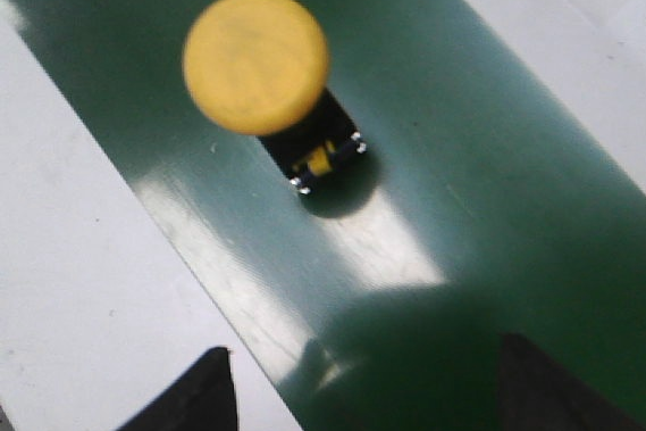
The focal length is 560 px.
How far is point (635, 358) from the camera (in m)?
0.190
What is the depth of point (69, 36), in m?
0.229
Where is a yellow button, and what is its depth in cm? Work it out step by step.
Position in the image: (256, 50)
Opposite edges: (183, 62), (328, 62)
Apparent span = 328 - 183 = 145 px
Real span ~ 3.7 cm
Distance = focal length * real span / apparent span = 560 * 3.7 / 145 = 14.3 cm
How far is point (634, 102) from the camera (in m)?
0.272
